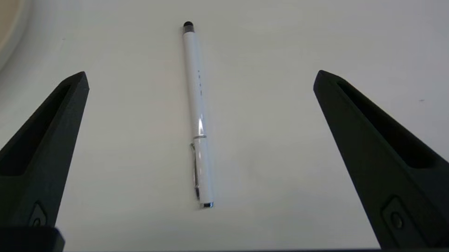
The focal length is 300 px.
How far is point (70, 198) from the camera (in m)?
0.206
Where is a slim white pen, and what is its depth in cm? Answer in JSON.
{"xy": [189, 37], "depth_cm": 24.5}
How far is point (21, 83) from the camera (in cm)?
22.7
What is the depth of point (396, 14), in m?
0.271
